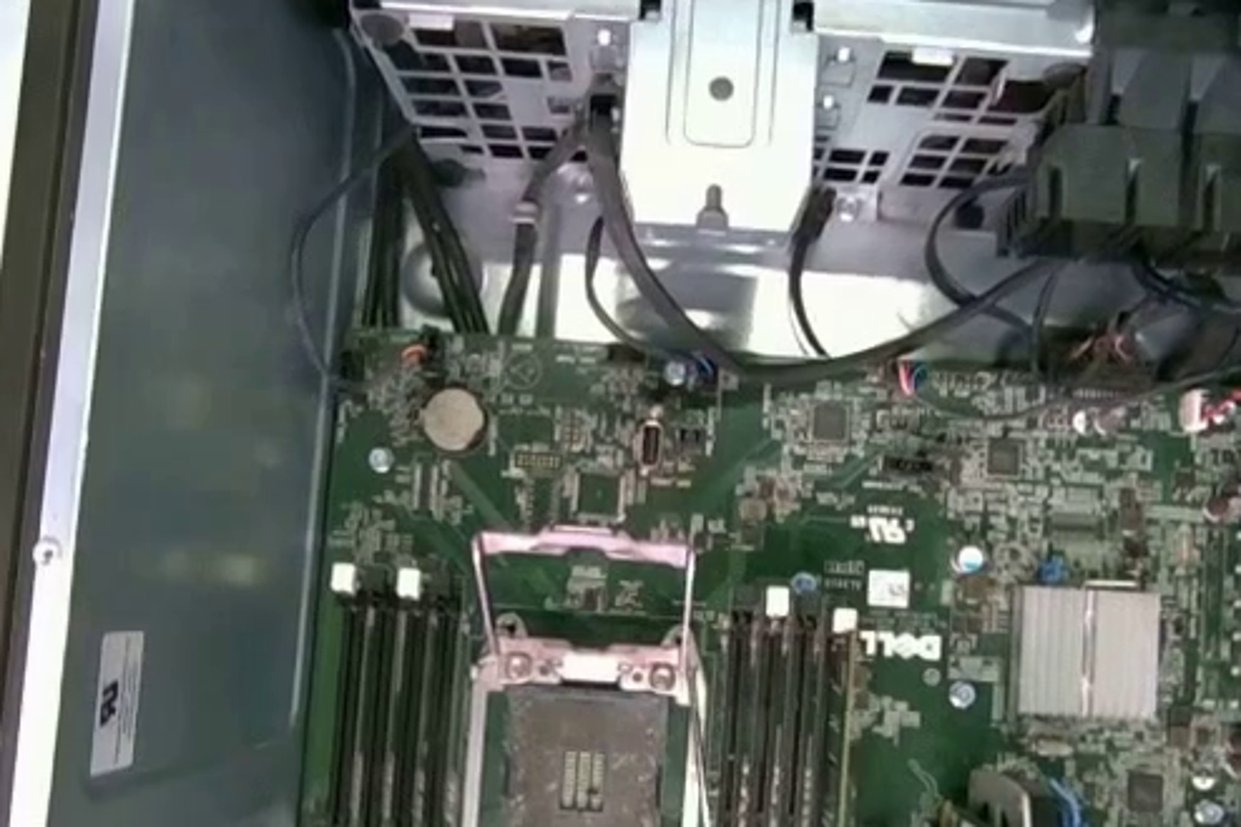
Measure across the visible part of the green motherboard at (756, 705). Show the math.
Physical span ≈ 30.1 cm
Opposite edges: (314, 681), (1237, 733)
Span in pixels = √((1237 - 314)² + (733 - 681)²) = 924 px
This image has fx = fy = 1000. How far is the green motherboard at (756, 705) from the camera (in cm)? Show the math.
Distance = focal length · physical span / span in pixels = 1000 · 30.1 / 924 = 32.6 cm
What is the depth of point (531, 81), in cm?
28.8
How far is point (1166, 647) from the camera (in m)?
0.324
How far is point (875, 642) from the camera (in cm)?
32.4
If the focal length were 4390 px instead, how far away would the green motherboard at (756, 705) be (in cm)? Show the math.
Distance = focal length · physical span / span in pixels = 4390 · 30.1 / 924 = 143.0 cm
